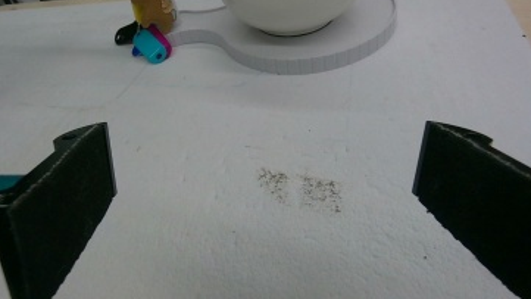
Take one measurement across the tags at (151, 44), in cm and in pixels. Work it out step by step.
Physical size ≈ 3.4 cm
Edge pixels: (146, 59), (158, 30)
Size in pixels = √((158 − 146)² + (59 − 30)²) = 31 px
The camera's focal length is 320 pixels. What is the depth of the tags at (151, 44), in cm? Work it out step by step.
Depth = focal length × physical size ÷ size in pixels = 320 × 3.4 ÷ 31 = 35.1 cm
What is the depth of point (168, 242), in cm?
18.3
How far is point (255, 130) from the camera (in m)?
0.233
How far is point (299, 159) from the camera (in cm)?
20.5
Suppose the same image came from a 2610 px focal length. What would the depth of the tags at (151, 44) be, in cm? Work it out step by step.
Depth = focal length × physical size ÷ size in pixels = 2610 × 3.4 ÷ 31 = 286.3 cm
